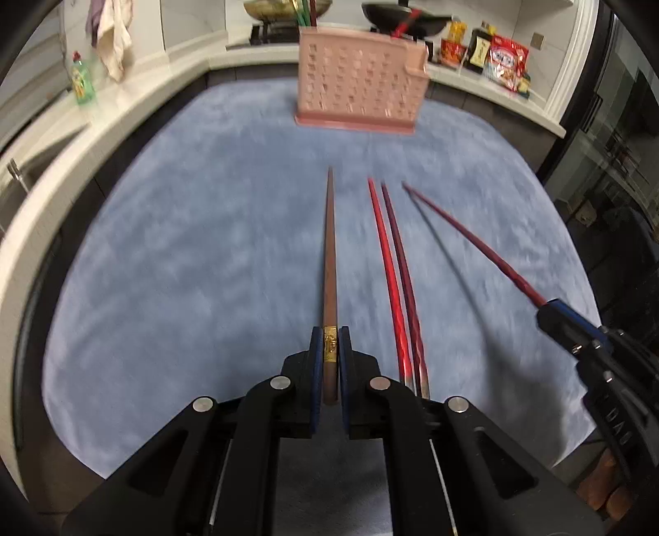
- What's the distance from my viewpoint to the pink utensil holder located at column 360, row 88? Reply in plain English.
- I'd estimate 27.6cm.
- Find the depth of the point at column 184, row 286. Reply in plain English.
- Its depth is about 17.6cm.
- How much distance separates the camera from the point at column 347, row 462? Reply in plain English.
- Maybe 12.5cm.
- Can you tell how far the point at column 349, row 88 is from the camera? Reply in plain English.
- 27.5cm, roughly.
